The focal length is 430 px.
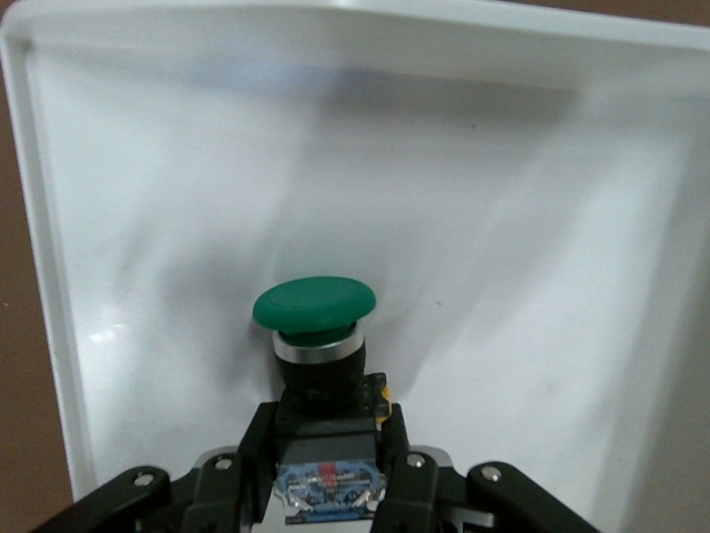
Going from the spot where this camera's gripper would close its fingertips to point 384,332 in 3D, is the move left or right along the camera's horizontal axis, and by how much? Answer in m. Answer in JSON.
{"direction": "right", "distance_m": 0.022}

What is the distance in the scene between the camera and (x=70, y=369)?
0.521 feet

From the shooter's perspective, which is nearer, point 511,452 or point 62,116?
point 62,116

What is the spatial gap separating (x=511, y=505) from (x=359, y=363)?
2.21 inches

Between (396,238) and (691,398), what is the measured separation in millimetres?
154

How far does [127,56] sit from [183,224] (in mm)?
58

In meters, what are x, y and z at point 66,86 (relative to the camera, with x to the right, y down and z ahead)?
(-0.096, -0.060, 0.139)

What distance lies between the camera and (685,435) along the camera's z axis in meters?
0.197

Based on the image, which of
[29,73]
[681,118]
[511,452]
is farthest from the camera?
[511,452]

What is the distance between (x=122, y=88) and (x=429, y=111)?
107 millimetres

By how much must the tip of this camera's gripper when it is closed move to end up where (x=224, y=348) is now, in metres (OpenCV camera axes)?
(-0.044, -0.027, 0.012)

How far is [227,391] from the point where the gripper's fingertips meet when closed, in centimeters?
4.8

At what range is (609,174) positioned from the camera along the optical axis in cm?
17.4

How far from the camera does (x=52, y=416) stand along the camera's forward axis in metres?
0.235

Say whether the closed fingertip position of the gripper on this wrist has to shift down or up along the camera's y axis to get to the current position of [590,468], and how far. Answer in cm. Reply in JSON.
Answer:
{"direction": "down", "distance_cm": 4.0}

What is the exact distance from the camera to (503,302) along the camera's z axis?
18.8 cm

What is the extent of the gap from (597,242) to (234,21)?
16.2 cm

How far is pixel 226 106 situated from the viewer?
149mm

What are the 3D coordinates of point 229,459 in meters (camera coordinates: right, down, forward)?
(-0.036, 0.053, 0.118)

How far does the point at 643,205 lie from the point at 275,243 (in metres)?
0.151

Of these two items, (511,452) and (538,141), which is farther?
(511,452)

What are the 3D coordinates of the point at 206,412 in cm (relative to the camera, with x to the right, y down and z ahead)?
(-6.4, 6.1, 18.2)

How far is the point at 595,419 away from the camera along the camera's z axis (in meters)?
0.205

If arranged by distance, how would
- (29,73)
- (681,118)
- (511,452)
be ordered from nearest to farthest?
(29,73) < (681,118) < (511,452)

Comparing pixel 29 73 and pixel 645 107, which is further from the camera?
pixel 645 107

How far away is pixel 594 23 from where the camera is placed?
15.1cm

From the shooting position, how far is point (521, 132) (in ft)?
0.549
